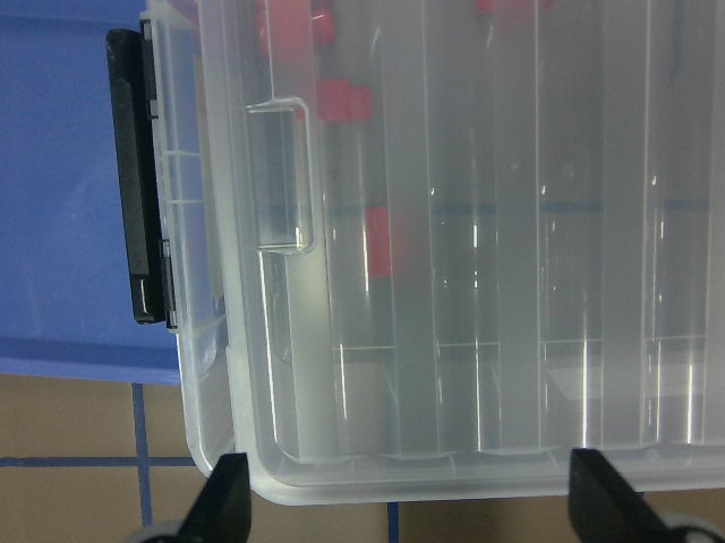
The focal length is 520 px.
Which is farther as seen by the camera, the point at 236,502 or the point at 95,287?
the point at 95,287

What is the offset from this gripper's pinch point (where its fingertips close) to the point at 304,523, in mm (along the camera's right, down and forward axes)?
(-74, 191, 355)

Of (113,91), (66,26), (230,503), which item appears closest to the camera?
(230,503)

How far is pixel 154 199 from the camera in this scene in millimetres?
326

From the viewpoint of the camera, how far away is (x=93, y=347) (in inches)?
19.25

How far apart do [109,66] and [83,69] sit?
0.18 metres

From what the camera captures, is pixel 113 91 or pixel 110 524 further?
pixel 110 524

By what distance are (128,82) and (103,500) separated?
0.42 metres

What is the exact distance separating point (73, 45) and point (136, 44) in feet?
0.64

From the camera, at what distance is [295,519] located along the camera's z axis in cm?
51.5

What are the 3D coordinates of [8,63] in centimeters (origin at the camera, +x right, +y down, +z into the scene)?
(-31.4, -18.1, 45.5)

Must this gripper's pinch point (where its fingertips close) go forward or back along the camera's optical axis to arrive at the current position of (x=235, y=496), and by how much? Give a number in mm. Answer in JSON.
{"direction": "back", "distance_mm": 29}

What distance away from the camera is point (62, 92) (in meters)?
0.46

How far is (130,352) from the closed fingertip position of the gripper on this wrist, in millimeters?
400

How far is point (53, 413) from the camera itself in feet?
1.66

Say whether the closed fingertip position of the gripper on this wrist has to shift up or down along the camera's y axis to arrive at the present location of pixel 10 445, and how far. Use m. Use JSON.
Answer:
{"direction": "down", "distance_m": 0.113}

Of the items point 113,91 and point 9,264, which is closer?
point 113,91

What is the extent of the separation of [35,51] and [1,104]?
5.6 cm

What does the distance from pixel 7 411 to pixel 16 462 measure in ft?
0.18

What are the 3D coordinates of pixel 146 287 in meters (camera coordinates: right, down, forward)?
(-0.139, 0.011, 0.330)

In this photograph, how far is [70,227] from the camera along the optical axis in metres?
0.48

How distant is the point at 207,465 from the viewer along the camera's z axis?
0.31m

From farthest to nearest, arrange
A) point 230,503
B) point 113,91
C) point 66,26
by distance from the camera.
point 66,26
point 113,91
point 230,503

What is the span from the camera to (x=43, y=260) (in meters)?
0.48

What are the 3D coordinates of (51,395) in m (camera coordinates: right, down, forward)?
(-0.304, 0.120, 0.502)

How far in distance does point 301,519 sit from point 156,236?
0.33 m

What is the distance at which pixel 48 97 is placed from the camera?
1.507 feet
